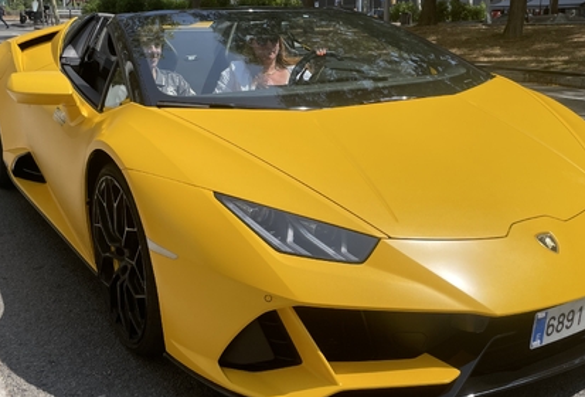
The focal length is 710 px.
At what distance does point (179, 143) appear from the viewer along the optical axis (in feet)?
7.65

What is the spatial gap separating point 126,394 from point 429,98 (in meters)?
1.57

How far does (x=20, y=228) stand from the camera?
405 centimetres

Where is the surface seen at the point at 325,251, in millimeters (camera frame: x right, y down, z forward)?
(88, 142, 1900)

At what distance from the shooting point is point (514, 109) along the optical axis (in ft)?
9.24

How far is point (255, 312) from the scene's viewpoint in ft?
6.26

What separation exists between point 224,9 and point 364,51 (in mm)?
764

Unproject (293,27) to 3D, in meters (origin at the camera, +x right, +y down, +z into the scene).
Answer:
(0.01, -0.80, 3.28)

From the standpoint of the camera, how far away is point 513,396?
2.19 metres

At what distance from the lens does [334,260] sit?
1.87m

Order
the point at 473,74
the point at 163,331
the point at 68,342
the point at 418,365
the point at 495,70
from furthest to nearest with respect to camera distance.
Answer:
1. the point at 495,70
2. the point at 473,74
3. the point at 68,342
4. the point at 163,331
5. the point at 418,365

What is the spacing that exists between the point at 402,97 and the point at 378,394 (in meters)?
1.33

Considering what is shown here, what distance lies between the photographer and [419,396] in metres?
1.86

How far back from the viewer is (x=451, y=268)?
1.84m

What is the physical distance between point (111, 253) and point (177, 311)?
0.59m

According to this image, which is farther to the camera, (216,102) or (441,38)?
(441,38)

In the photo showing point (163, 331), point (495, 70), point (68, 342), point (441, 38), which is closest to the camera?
point (163, 331)

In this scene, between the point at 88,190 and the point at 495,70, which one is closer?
the point at 88,190

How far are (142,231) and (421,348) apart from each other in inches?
38.1

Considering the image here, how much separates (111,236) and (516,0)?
15.3m

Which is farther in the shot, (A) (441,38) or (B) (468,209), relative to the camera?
(A) (441,38)

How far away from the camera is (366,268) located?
72.7 inches

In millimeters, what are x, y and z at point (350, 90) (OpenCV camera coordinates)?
(232, -433, 2806)
